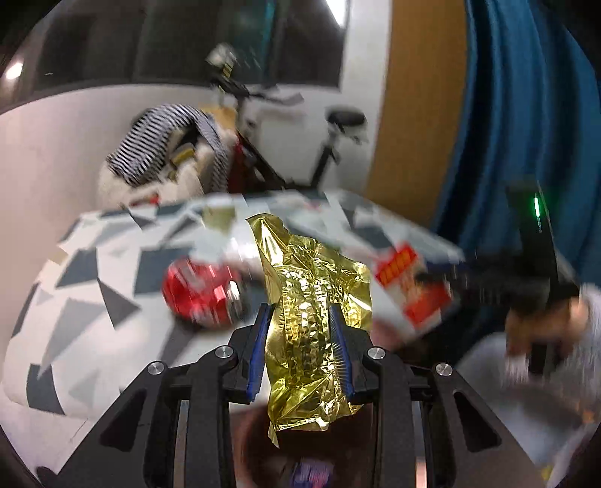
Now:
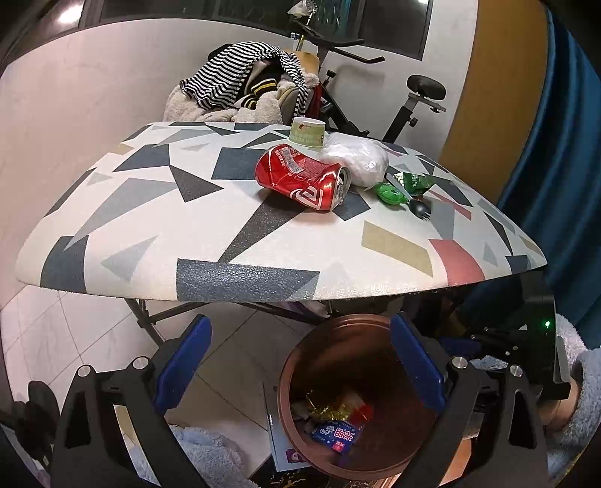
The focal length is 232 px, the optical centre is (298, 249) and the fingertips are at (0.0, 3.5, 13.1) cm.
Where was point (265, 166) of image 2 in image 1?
[168, 285]
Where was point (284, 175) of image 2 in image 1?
[184, 295]
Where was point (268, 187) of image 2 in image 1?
[173, 308]
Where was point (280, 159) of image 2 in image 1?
[178, 277]
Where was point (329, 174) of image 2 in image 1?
[218, 291]
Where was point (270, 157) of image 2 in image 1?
[170, 276]
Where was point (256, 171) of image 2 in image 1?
[163, 289]
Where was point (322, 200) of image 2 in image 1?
[218, 317]
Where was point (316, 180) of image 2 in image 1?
[209, 299]
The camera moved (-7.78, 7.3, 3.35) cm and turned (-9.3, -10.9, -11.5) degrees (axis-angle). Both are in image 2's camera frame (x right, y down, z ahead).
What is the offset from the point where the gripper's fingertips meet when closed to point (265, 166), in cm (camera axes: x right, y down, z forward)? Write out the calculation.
In image 1: (168, 285)
Lens distortion: too large to triangulate
Depth by eye ≈ 24.5 cm
Right of the camera ≈ -3.7 cm
Down from the camera ≈ -9.3 cm
From the fingertips = (right, down, depth) - fingertips = (-3.7, -9.3, 24.5) - (0.0, 3.5, 13.1) = (-3.7, -12.8, 11.4) cm
If I closed now, would that point be between the fingertips? no
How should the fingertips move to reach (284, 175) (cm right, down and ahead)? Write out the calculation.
In image 1: (184, 295)
Lens distortion: too large to triangulate
Depth by eye ≈ 24.6 cm
Right of the camera ≈ -1.5 cm
Down from the camera ≈ -8.1 cm
From the fingertips = (right, down, depth) - fingertips = (-1.5, -8.1, 24.6) - (0.0, 3.5, 13.1) = (-1.5, -11.6, 11.5) cm
If I closed now, would that point be between the fingertips? no
